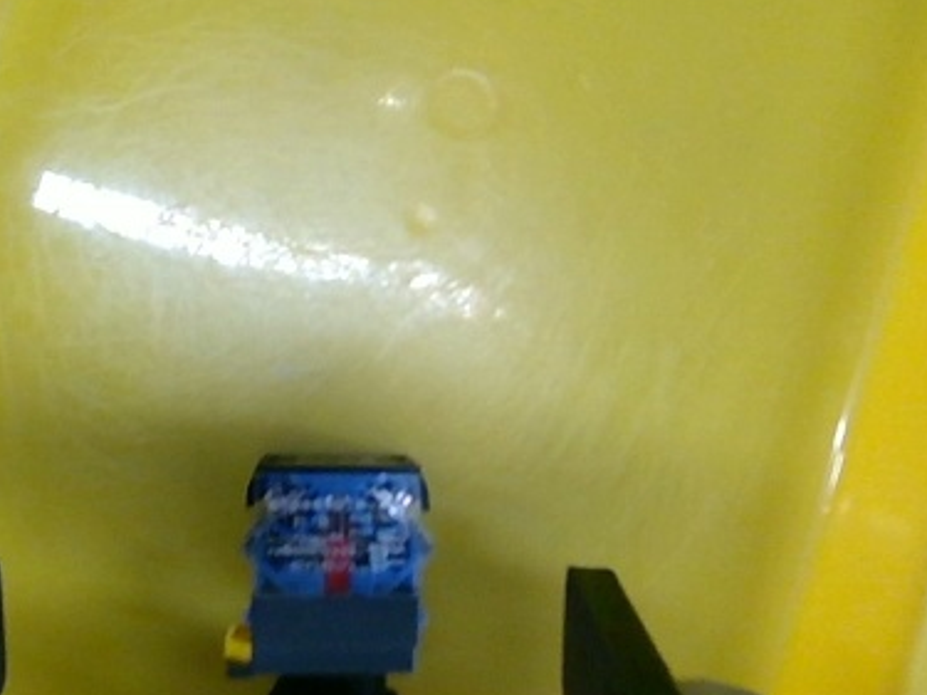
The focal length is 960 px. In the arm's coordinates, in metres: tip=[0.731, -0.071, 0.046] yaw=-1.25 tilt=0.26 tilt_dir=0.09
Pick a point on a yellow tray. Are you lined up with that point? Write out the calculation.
Yellow tray: at (559, 75)
Going straight down, the gripper lands at: (291, 575)
Error right in the picture ≈ 0.063 m
Error up in the picture ≈ 0.104 m
Picture right, in the arm's axes = (cos(yaw), sin(yaw)) = (cos(-1.25), sin(-1.25)) = (0.315, -0.949)
Picture up, in the arm's axes = (-sin(yaw), cos(yaw)) = (0.949, 0.315)
Move = error right × picture right + error up × picture up = 0.063 × (0.315, -0.949) + 0.104 × (0.949, 0.315) = (0.119, -0.027) m
Target = tip + move = (0.731, -0.071) + (0.119, -0.027) = (0.850, -0.098) m
Distance to move = √(0.119² + (-0.027)²) = 0.122 m
Lined up (within 0.02 m)? 0.122 ≥ 0.02, so no
